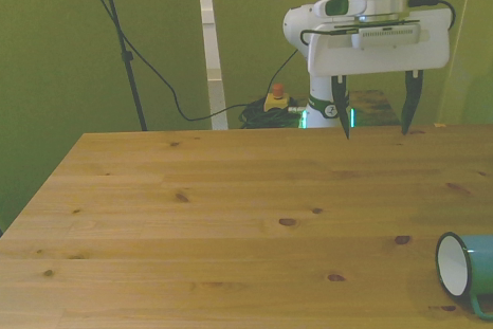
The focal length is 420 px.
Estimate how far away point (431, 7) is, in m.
0.571
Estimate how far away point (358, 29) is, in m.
0.572
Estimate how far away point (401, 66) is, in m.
0.586
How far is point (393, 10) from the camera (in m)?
0.540
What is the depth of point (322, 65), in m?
0.592
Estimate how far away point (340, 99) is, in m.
0.615
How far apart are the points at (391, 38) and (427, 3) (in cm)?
6.5
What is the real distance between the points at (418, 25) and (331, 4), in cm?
12.4
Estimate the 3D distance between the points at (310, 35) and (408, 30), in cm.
13.5
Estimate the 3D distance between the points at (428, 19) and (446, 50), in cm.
5.0
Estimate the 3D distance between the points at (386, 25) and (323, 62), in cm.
9.7
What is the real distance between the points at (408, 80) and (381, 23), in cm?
9.2
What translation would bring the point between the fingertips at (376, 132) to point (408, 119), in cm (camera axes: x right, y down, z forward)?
4.3, -1.9, -2.2
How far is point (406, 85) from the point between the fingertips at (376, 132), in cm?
8.4
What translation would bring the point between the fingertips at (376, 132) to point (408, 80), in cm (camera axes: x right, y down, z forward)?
3.7, -7.2, -4.1
